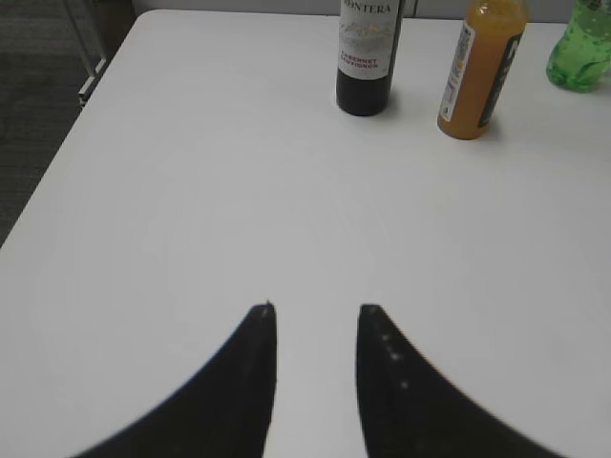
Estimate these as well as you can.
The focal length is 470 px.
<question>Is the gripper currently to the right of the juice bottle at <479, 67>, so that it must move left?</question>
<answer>No.</answer>
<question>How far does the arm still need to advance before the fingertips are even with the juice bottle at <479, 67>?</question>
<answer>About 33.1 cm.</answer>
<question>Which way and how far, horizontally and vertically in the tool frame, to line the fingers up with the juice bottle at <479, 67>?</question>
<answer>Right 14.5 cm / up 5.0 cm.</answer>
